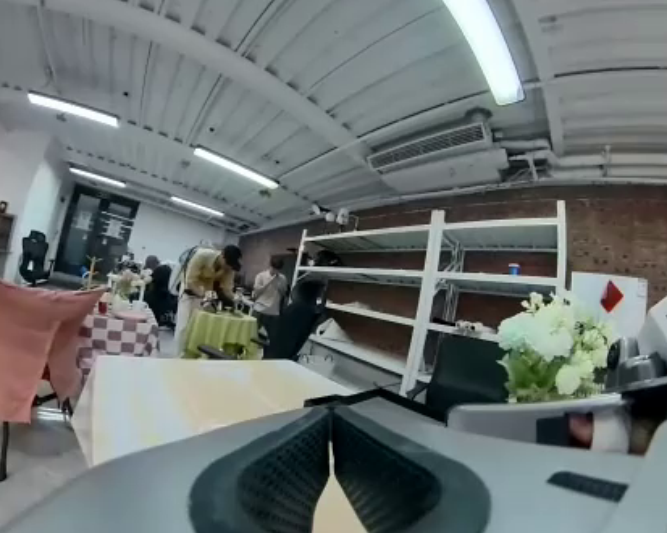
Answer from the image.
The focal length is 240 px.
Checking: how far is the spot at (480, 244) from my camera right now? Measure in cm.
The camera is 220 cm from the spot at (480, 244).
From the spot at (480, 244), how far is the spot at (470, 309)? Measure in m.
Somewhere around 0.64 m.
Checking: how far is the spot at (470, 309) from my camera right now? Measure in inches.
It's about 87 in away.
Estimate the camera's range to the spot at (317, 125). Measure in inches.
Looks like 91 in.
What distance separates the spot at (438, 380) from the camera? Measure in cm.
Estimated at 137 cm.
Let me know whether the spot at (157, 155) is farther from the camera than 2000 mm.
Yes.
